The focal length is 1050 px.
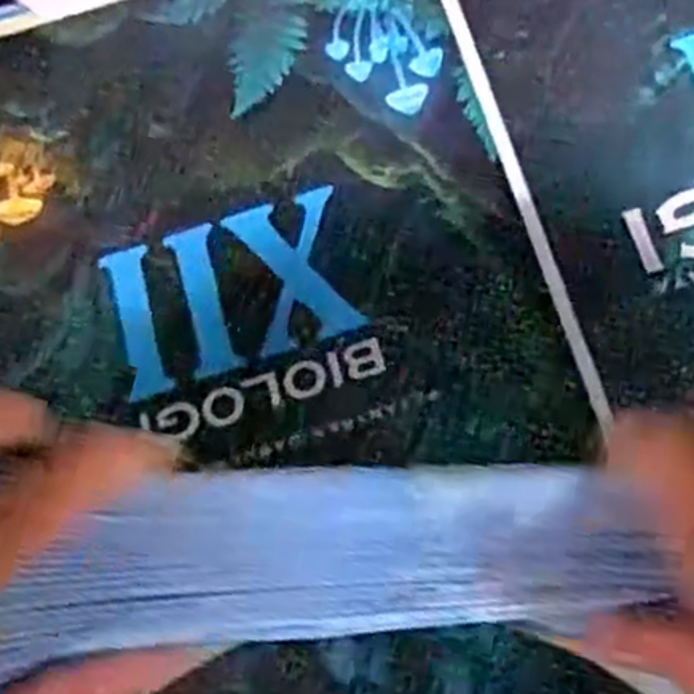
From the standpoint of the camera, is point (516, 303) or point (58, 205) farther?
point (58, 205)

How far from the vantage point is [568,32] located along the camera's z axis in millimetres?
373

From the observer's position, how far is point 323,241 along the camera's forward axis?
0.369m

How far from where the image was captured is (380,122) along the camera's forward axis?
1.243 feet

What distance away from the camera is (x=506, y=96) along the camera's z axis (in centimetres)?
37.0

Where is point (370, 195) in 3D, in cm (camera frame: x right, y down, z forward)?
(0.8, -5.4, 37.1)

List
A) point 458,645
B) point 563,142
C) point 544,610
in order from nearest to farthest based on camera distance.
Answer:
point 544,610 → point 458,645 → point 563,142

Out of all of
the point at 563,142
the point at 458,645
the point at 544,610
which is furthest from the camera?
the point at 563,142

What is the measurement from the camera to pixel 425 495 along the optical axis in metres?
0.234

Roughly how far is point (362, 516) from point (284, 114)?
198mm

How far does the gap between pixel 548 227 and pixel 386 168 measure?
6.2 centimetres

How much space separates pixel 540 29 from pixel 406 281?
0.109 m

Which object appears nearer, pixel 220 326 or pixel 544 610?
pixel 544 610

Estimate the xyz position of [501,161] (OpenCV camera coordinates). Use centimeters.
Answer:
(5.4, -6.5, 36.4)

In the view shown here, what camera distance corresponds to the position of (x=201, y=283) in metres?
0.371

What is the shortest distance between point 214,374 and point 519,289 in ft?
0.346

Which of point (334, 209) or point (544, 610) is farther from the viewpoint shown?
point (334, 209)

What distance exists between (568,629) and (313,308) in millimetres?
167

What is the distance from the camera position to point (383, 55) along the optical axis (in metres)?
0.385

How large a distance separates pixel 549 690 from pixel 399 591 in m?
0.114

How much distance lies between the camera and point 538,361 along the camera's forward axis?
0.344 meters

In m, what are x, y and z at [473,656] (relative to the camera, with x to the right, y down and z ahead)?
(0.038, 0.092, 0.327)

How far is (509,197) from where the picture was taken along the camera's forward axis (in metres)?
0.361
